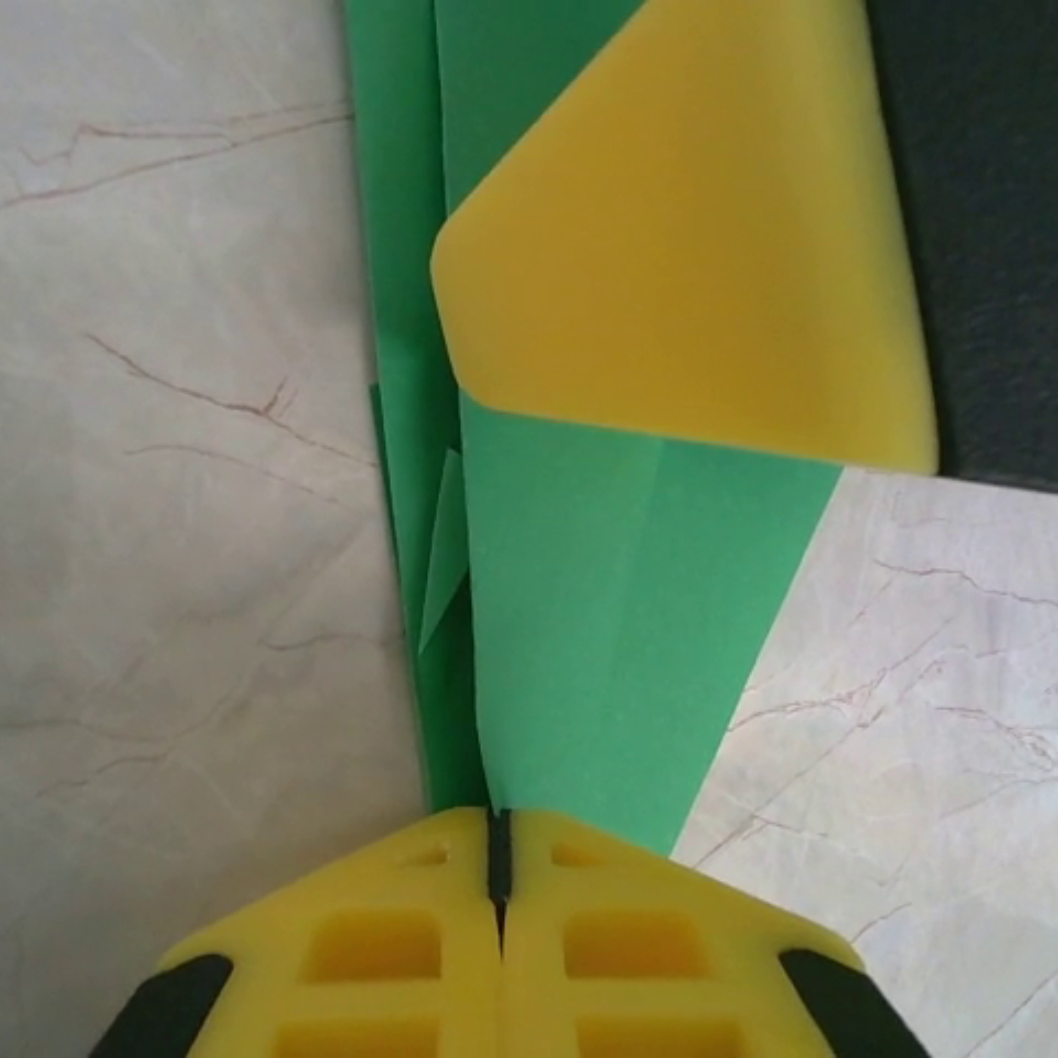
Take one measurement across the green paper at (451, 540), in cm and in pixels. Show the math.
Physical span ≈ 1.7 cm
Edges: (442, 618), (461, 458)
Span in pixels = √((461 - 442)² + (618 - 458)²) = 161 px
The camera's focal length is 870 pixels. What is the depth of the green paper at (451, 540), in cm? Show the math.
Depth = focal length · physical span / span in pixels = 870 · 1.7 / 161 = 9.2 cm
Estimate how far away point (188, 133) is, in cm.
7.6
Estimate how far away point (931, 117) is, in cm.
4.6
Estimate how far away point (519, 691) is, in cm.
9.8
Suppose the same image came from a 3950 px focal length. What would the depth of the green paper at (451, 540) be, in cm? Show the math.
Depth = focal length · physical span / span in pixels = 3950 · 1.7 / 161 = 41.7 cm
